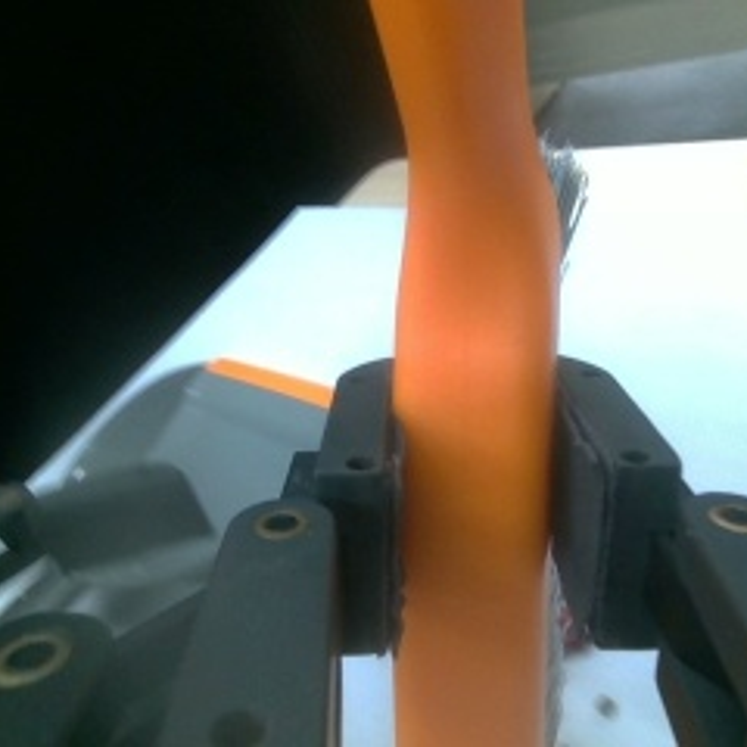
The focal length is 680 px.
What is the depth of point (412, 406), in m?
0.089
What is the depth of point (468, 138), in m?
0.082
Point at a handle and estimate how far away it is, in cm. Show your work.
Position in the image: (480, 356)
Endpoints: (396, 375), (552, 370)
Size in the image = √((552 - 396)² + (375 - 370)²) = 156 px
Actual size ≈ 2.0 cm
Distance from the camera = focal length × actual size / size in the image = 680 × 2.0 / 156 = 8.7 cm
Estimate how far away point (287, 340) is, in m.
0.432
